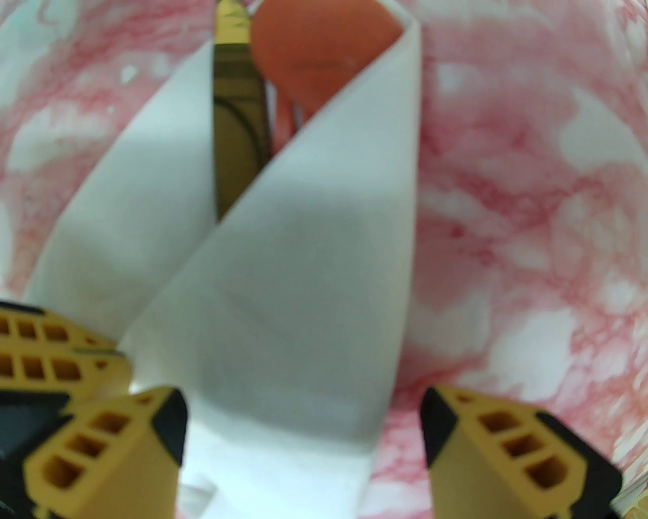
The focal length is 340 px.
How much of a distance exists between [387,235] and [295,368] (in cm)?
4.2

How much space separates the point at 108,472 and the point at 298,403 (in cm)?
5.7

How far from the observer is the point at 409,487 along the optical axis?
11.2 centimetres

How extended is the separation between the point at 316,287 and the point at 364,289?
0.038 ft

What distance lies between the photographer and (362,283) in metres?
0.08

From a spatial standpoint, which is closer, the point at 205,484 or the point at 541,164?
the point at 541,164

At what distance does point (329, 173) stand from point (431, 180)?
1.23 inches

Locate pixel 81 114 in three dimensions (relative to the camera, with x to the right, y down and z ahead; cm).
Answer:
(-7.9, -4.6, 9.2)

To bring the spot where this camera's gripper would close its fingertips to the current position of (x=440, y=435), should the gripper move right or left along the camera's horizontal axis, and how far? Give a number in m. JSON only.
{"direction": "right", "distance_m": 0.035}

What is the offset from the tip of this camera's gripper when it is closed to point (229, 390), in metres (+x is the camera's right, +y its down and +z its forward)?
(-0.024, -0.005, 0.002)

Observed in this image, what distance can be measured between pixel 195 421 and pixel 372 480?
0.08m

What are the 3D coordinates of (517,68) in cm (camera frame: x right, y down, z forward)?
(6.6, -5.5, 7.7)

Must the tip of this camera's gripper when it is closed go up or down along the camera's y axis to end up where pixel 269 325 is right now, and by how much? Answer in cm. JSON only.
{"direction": "up", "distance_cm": 2.8}

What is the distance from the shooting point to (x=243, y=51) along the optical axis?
82 millimetres

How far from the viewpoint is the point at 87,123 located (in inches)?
3.62

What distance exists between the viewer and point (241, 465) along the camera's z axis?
0.322 ft

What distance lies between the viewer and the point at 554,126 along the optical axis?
3.11 inches

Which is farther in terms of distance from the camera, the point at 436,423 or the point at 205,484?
the point at 205,484

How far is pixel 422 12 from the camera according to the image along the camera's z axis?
3.02 inches

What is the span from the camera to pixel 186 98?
87mm

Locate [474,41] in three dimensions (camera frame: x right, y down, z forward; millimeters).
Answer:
(51, -61, 77)

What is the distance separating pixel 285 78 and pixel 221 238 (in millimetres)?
44

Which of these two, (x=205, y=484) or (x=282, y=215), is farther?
(x=205, y=484)

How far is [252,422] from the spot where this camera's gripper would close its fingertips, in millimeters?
19

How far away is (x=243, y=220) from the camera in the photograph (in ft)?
0.27
